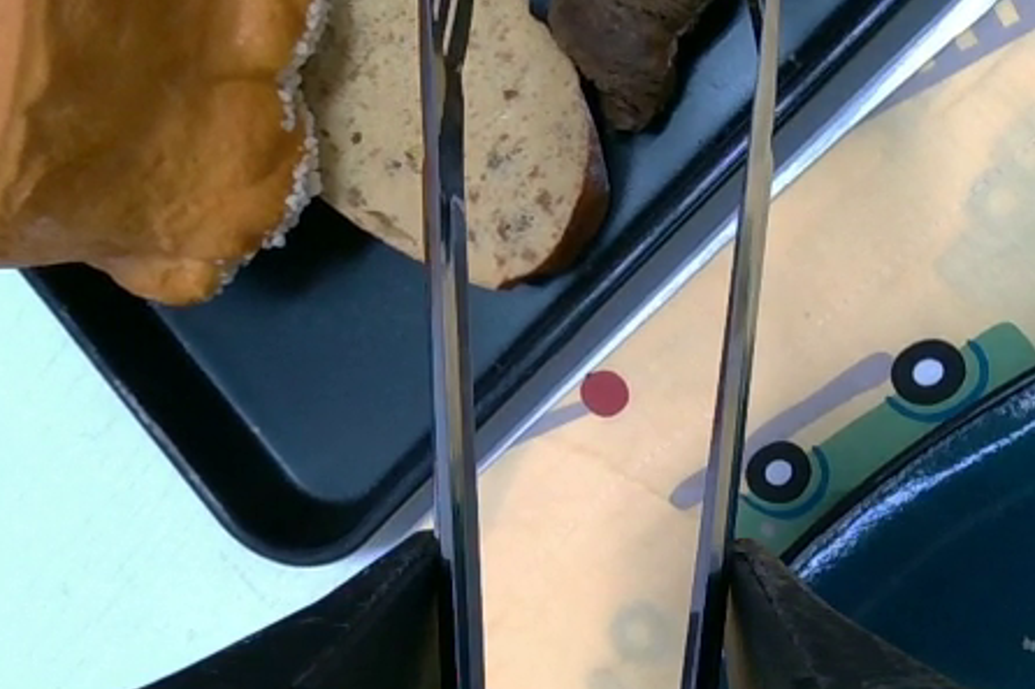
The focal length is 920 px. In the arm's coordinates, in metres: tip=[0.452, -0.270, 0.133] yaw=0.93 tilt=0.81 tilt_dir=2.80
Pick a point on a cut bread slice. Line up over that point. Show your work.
Cut bread slice: at (534, 165)
Spot straight below the gripper: (724, 469)
Error right in the picture ≈ -0.045 m
Error up in the picture ≈ 0.080 m
Picture right, in the arm's axes = (cos(yaw), sin(yaw)) = (cos(0.93), sin(0.93)) = (0.598, 0.802)
Picture up, in the arm's axes = (-sin(yaw), cos(yaw)) = (-0.802, 0.598)
Move = error right × picture right + error up × picture up = -0.045 × (0.598, 0.802) + 0.080 × (-0.802, 0.598) = (-0.091, 0.012) m
Target = tip + move = (0.452, -0.270) + (-0.091, 0.012) = (0.361, -0.258) m
Distance to move = √((-0.091)² + 0.012²) = 0.092 m
Lined up before moving (within 0.02 m)? 0.092 ≥ 0.02, so no
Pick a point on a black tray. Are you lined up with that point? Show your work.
Black tray: at (281, 393)
Spot straight below the gripper: (724, 469)
Error right in the picture ≈ -0.147 m
Error up in the picture ≈ 0.019 m
Picture right, in the arm's axes = (cos(yaw), sin(yaw)) = (cos(0.93), sin(0.93)) = (0.598, 0.802)
Picture up, in the arm's axes = (-sin(yaw), cos(yaw)) = (-0.802, 0.598)
Move = error right × picture right + error up × picture up = -0.147 × (0.598, 0.802) + 0.019 × (-0.802, 0.598) = (-0.103, -0.107) m
Target = tip + move = (0.452, -0.270) + (-0.103, -0.107) = (0.349, -0.377) m
Distance to move = √((-0.103)² + (-0.107)²) = 0.149 m
Lined up (within 0.02 m)? 0.149 ≥ 0.02, so no
